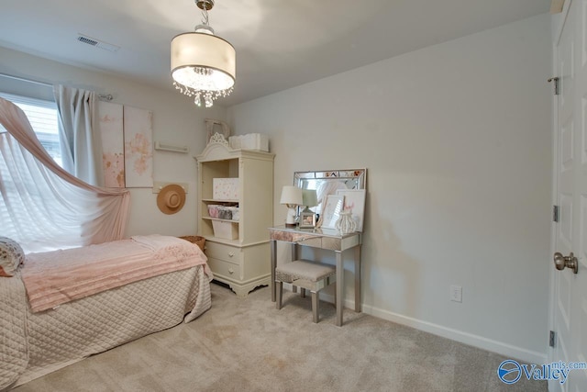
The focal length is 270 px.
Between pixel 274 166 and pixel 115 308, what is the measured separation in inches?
84.2

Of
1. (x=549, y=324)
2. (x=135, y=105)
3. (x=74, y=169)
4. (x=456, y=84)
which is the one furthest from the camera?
(x=135, y=105)

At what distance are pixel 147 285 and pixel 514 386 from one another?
2.65 metres

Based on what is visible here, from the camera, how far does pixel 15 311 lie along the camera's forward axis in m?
1.67

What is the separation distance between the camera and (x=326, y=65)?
2604 mm

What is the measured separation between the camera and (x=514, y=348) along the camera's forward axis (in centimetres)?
192

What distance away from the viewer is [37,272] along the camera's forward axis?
186cm

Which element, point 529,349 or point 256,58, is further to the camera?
point 256,58

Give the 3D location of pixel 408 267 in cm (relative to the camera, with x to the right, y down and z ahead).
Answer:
(101, 63, 238)

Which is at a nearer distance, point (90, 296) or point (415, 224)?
point (90, 296)

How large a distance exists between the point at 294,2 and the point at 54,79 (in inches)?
94.9

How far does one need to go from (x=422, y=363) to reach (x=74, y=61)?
389 centimetres

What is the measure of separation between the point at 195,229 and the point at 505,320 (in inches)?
132

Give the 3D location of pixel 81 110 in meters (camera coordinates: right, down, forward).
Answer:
(-2.05, -0.82, 2.62)

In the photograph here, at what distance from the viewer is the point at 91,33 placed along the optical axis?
6.86ft

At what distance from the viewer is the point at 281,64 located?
2.59 meters

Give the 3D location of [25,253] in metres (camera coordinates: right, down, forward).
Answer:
(-2.29, 0.49, 2.33)

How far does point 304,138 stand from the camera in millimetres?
3096

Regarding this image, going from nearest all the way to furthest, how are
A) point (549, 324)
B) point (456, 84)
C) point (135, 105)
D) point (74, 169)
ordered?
point (549, 324) < point (456, 84) < point (74, 169) < point (135, 105)

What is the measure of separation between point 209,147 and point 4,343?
8.01 ft

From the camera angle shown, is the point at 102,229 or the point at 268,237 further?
the point at 268,237

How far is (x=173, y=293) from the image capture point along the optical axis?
7.90 feet

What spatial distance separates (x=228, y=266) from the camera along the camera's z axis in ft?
10.6
